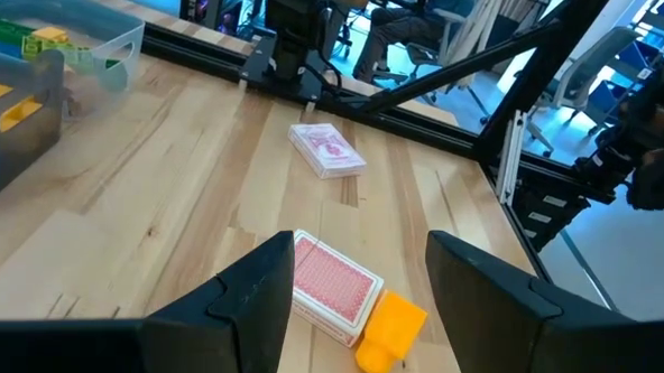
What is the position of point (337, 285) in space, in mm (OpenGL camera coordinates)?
(4, -82, -303)

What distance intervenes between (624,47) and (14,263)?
3.595 meters

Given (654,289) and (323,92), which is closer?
(323,92)

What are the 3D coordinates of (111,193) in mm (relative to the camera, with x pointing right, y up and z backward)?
(-195, -6, -320)

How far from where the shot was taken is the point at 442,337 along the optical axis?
0.318 m

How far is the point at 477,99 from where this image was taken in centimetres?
330.6

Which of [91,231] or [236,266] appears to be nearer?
[236,266]

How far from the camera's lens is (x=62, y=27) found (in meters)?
0.491

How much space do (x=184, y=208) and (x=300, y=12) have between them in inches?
11.99

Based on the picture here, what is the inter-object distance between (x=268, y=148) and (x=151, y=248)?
197 millimetres

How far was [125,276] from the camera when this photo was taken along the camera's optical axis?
0.876 ft

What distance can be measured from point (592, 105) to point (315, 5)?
4.009 metres

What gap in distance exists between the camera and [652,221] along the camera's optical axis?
295.1 centimetres

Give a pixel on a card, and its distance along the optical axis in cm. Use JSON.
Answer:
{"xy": [333, 285], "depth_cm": 30.2}

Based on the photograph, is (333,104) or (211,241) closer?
(211,241)

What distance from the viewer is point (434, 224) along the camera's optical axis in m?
0.443

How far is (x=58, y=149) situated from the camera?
1.111 feet

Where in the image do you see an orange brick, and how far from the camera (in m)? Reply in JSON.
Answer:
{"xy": [389, 332], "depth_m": 0.260}

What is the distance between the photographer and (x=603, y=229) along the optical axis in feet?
8.397
